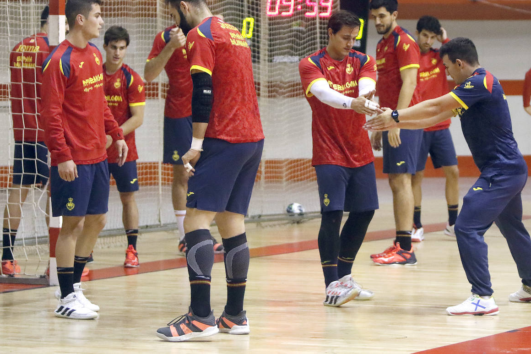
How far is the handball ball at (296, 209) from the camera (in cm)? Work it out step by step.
Edge pixels: (285, 209), (304, 209)
Actual size ≈ 23.3 cm
Size in the image = 304 - 285 = 19 px
Focal length ≈ 1480 px
Depth = focal length × actual size / size in the image = 1480 × 23.3 / 19 = 1814.9 cm
